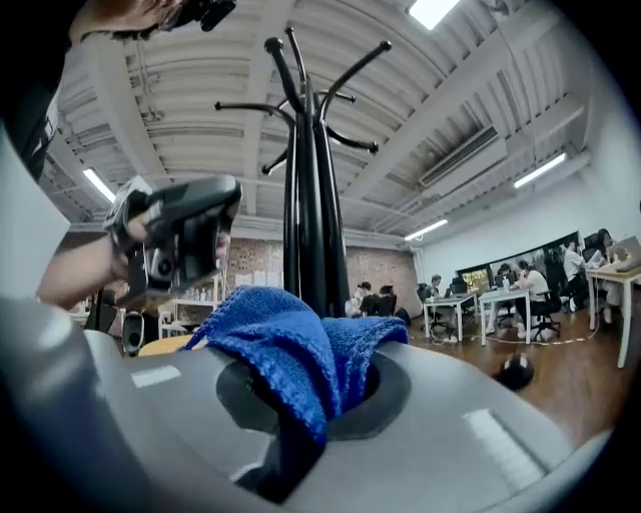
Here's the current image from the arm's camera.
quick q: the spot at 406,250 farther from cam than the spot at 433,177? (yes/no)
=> yes
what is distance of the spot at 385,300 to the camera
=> 2.48 m
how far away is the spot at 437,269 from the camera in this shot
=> 4.20 m
